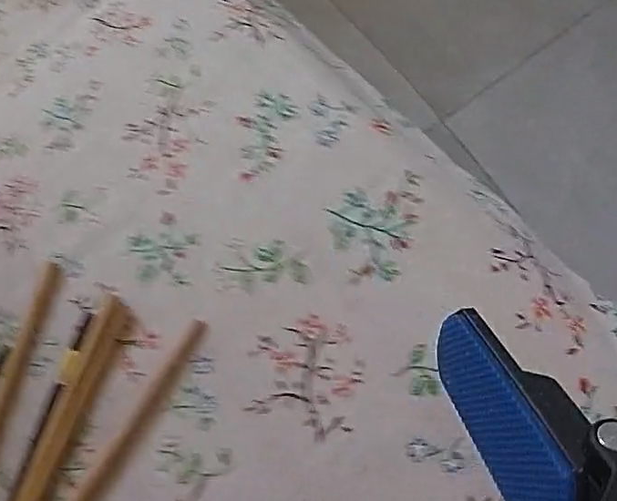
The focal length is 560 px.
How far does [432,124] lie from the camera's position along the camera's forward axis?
56.7 cm

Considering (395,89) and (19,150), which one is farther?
(395,89)

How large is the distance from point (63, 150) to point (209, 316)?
158 millimetres

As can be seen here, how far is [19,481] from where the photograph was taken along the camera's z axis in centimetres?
26.2

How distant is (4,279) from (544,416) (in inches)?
12.62

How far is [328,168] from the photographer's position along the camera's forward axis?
0.28m

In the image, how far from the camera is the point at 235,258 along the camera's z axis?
275 mm

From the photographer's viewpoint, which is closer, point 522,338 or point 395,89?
point 522,338

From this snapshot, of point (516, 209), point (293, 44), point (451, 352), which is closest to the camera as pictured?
point (451, 352)

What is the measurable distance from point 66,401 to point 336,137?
195mm

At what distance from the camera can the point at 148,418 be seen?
259 millimetres

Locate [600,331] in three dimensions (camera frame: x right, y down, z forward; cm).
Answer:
(13.2, 4.0, 22.7)

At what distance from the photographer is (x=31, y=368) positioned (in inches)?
11.21

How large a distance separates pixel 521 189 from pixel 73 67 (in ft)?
1.36

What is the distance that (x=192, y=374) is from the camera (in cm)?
26.1

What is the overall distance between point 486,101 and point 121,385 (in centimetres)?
45.9

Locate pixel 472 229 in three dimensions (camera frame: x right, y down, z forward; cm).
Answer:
(7.5, -0.8, 24.8)

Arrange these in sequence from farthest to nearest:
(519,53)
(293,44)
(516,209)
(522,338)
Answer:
(519,53)
(516,209)
(293,44)
(522,338)

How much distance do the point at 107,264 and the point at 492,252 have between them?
0.652ft

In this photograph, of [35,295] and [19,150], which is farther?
[19,150]

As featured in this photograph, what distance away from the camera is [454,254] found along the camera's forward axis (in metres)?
0.25

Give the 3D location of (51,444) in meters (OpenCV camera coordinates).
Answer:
(-0.129, 0.107, 0.261)

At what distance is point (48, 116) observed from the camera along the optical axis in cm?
34.9
